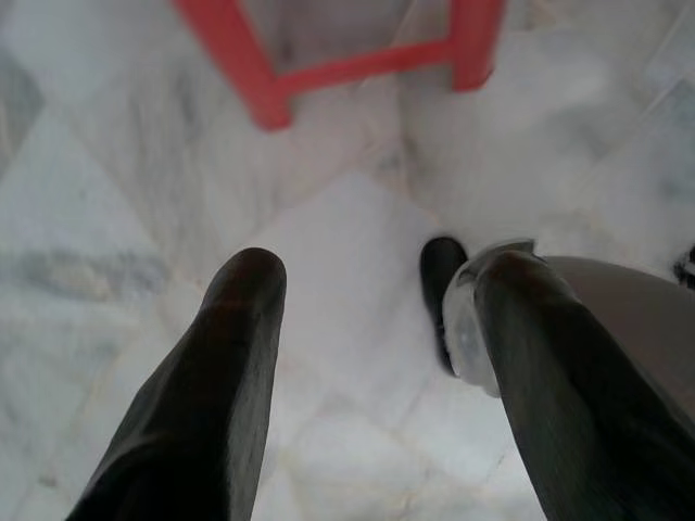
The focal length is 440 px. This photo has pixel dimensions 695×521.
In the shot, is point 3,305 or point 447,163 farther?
point 3,305

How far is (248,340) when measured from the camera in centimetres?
7.0

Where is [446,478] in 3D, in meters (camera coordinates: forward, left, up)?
(0.649, -0.140, -0.320)

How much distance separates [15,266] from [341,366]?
55.2 centimetres

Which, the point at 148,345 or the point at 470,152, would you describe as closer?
the point at 470,152

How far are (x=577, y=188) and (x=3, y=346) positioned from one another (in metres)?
0.926

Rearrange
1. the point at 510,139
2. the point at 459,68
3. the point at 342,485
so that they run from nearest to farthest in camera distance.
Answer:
1. the point at 459,68
2. the point at 510,139
3. the point at 342,485

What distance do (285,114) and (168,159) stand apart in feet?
0.669

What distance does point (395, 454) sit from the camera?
2.149ft

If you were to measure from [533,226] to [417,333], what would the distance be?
0.728 feet

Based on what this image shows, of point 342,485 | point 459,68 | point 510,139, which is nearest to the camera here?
point 459,68

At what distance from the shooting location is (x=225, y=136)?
65.0cm

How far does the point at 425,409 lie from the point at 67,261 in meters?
0.601

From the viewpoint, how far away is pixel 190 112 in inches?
25.74

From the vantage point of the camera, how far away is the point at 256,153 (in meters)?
0.646

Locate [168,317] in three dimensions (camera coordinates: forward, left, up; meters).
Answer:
(0.683, 0.283, -0.088)

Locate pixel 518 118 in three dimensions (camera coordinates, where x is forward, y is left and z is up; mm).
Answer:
(606, -230, 196)

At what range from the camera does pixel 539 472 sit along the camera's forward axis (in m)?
0.076

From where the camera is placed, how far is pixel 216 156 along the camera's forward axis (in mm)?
654

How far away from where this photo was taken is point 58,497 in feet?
2.440

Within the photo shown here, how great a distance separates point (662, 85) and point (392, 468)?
0.654m

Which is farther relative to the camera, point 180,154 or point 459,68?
point 180,154

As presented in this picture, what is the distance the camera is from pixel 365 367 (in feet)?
2.136
